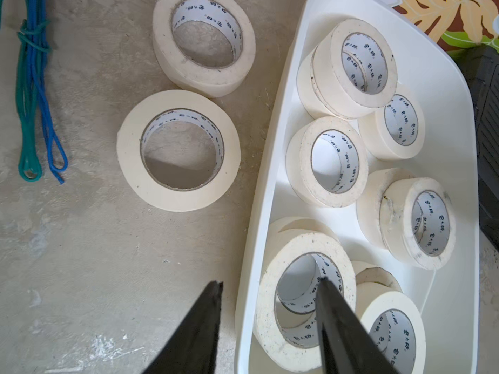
Placing a thin print of this photo face up on a lightbox and looking down, which side would the larger-looking roll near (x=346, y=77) appear on: right or left?
Options: left | right
right
Which half, top or bottom, does the larger-looking roll occupy after the frame is given a three-quarter turn clockwise?
Options: top | bottom
top
To tow the art tape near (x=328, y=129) toward the nearer side edge of the picture, do you pull it left?
Options: no | yes
no
